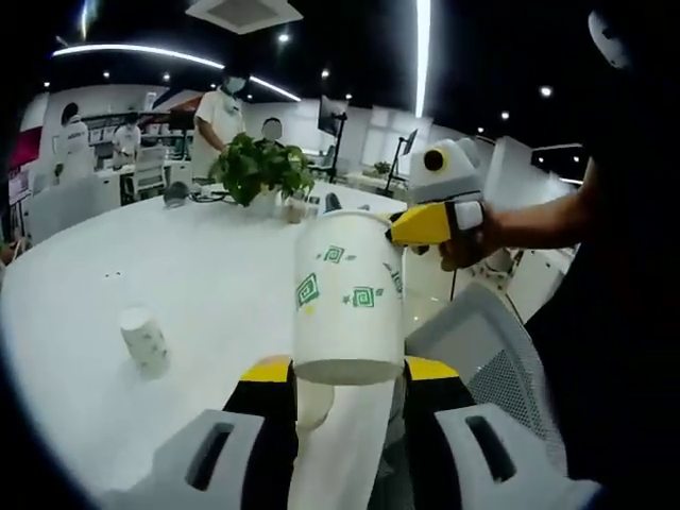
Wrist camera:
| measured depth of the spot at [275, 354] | 29.7 cm |
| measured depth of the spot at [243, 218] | 77.2 cm |
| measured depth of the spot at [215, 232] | 61.5 cm |
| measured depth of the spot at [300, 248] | 13.2 cm |
